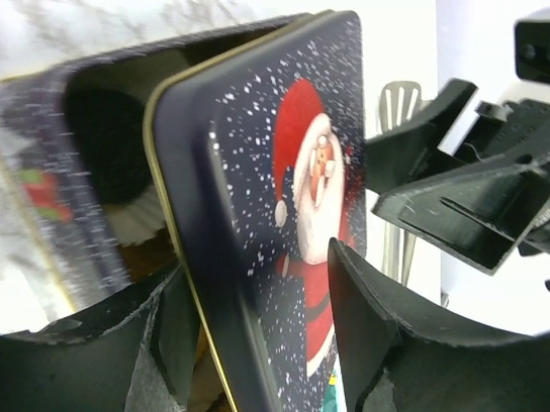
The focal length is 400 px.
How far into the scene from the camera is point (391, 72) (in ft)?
1.433

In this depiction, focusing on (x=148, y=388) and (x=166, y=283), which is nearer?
(x=148, y=388)

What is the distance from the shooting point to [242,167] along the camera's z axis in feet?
0.365

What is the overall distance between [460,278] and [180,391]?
30.18 inches

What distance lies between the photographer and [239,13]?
9.15 inches

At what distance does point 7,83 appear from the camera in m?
0.139

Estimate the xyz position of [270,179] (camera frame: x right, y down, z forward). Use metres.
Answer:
(-0.001, -0.009, 0.127)

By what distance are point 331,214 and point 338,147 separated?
31 mm

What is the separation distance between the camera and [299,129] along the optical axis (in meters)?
0.146

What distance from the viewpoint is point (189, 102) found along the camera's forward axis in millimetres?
96

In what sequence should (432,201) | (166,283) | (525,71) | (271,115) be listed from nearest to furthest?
(166,283)
(271,115)
(432,201)
(525,71)

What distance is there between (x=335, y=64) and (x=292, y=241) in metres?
0.085

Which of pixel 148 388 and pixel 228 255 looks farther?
pixel 228 255

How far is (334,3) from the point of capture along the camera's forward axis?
32.0cm

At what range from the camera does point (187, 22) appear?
0.202 meters

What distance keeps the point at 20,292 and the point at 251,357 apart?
9.5cm

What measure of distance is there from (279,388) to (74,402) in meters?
0.100

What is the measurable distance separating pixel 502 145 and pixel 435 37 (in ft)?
1.224

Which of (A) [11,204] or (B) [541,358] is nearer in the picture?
(B) [541,358]

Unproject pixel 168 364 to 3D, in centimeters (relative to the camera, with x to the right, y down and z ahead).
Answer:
(-2.5, 3.7, 9.2)

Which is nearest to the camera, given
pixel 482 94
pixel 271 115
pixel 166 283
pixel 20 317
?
pixel 166 283

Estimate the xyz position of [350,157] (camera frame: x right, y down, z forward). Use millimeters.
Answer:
(38, -25, 202)

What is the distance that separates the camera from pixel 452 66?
60.4 cm
